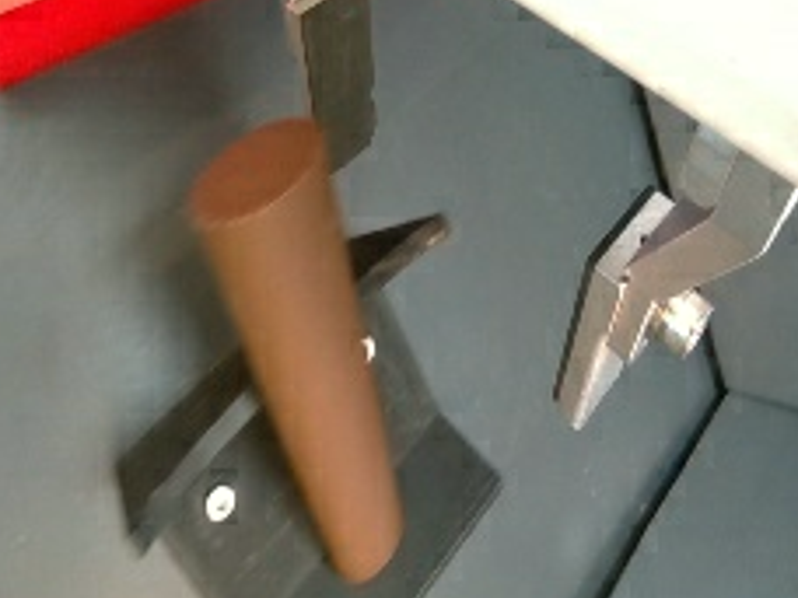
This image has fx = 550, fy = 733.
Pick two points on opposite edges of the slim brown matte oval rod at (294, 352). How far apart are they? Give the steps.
Actual span ≈ 14.4 cm
Edge pixels: (248, 135), (343, 576)
Span in the image = √((343 − 248)² + (576 − 135)²) = 451 px
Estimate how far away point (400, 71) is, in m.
0.26
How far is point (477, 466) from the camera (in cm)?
25.5
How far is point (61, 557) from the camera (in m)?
0.19
